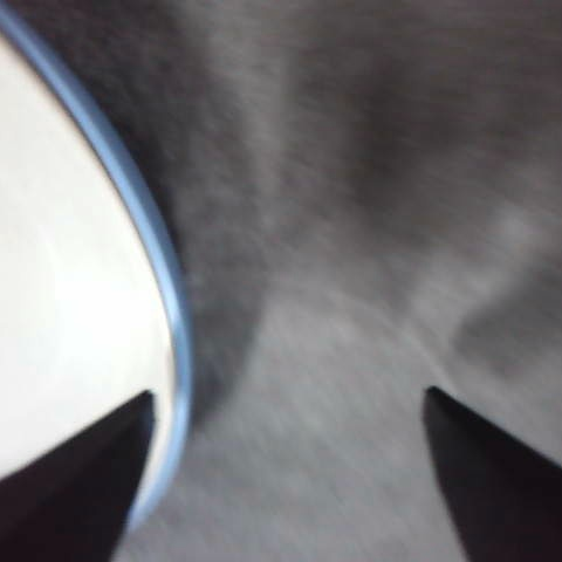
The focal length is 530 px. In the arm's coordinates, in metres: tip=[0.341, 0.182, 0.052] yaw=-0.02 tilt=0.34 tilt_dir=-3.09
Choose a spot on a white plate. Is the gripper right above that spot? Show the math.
White plate: at (11, 292)
Where the gripper would land: (323, 353)
Error right in the picture ~ -0.088 m
Error up in the picture ~ 0.011 m
Picture right, in the arm's axes = (cos(yaw), sin(yaw)) = (cos(-0.02), sin(-0.02)) = (1.000, -0.020)
Picture up, in the arm's axes = (-sin(yaw), cos(yaw)) = (0.020, 1.000)
Move = error right * picture right + error up * picture up = -0.088 * (1.000, -0.020) + 0.011 * (0.020, 1.000) = (-0.088, 0.013) m
New position = tip + move = (0.341, 0.182) + (-0.088, 0.013) = (0.253, 0.195) m
Length of the move = sqrt((-0.088)**2 + 0.013**2) = 0.089 m
Lined up (within 0.02 m)? 0.089 >= 0.02, so no
